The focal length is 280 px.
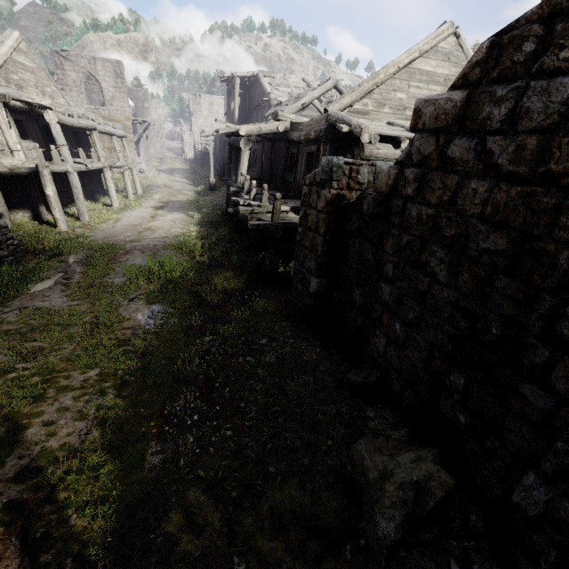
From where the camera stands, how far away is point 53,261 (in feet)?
29.0

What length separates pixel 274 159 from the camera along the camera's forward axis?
15.8 metres

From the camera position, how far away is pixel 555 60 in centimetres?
233

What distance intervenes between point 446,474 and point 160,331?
16.9ft

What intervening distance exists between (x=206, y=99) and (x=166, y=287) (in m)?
57.6

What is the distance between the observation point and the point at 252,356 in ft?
18.2

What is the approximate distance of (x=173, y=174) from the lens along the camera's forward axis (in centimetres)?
3797

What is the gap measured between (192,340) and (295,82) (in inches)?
1181

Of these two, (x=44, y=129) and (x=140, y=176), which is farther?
(x=140, y=176)

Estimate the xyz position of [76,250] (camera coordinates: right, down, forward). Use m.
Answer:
(-7.09, -1.17, 9.72)

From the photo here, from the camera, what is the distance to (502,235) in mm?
2812

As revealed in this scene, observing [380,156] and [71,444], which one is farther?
[380,156]

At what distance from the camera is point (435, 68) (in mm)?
10203

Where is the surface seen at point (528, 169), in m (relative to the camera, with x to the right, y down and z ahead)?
(2.20, -1.04, 2.56)

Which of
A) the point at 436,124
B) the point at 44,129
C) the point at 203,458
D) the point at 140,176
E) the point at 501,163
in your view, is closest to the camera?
the point at 501,163

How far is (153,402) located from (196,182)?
3493 centimetres

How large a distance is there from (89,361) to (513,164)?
20.9 feet

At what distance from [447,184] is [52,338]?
6934mm

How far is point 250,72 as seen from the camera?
27234mm

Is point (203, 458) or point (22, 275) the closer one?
point (203, 458)

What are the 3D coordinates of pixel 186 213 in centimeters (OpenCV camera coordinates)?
(-610, -439, 1767)

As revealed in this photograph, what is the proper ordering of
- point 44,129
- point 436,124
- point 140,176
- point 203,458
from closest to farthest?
point 436,124, point 203,458, point 44,129, point 140,176

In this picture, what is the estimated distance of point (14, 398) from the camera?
13.2 feet
